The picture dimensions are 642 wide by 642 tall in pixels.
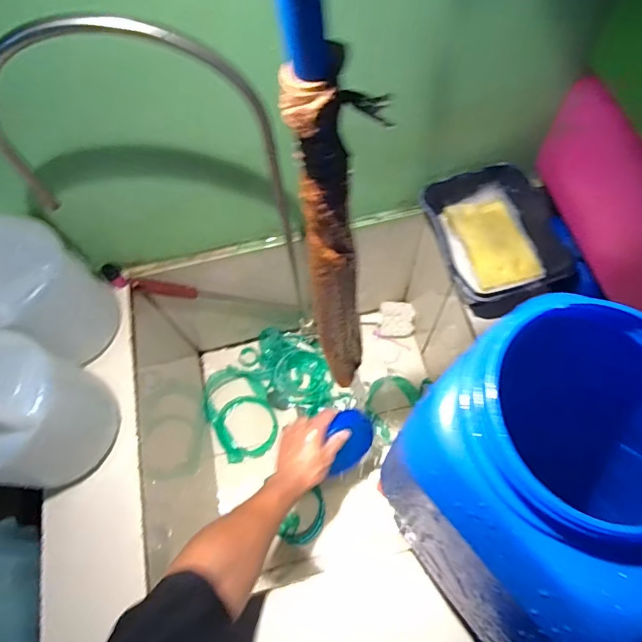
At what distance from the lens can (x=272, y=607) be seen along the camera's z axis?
559 millimetres

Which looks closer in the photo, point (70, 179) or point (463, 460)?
point (463, 460)

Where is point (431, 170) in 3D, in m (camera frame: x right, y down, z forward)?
(0.172, -0.233, 0.701)

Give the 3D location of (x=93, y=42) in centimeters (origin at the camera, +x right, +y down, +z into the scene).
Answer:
(-21.3, -26.2, 43.8)

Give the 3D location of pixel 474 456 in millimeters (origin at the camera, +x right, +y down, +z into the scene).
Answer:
(78, 68, 232)

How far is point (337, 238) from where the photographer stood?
336 mm

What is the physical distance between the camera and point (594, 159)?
55.7 cm

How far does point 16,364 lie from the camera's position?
48.8 cm

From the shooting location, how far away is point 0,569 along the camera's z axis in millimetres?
564

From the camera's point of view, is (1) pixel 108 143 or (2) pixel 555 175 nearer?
(1) pixel 108 143

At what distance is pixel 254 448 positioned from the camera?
3.284 ft

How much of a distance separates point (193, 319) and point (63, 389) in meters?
0.40

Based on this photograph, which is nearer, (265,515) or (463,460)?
(463,460)

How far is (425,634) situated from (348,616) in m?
0.09

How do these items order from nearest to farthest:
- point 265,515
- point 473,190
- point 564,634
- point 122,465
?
point 564,634, point 265,515, point 122,465, point 473,190

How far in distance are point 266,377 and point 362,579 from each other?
0.44 m

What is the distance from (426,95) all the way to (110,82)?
1.177 ft

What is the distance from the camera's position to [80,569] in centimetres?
58.0

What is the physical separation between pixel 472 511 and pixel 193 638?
0.23m

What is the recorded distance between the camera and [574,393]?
349 mm

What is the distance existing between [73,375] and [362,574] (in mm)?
633

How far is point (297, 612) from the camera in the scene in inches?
22.22

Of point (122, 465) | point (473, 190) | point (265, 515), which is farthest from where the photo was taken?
point (473, 190)
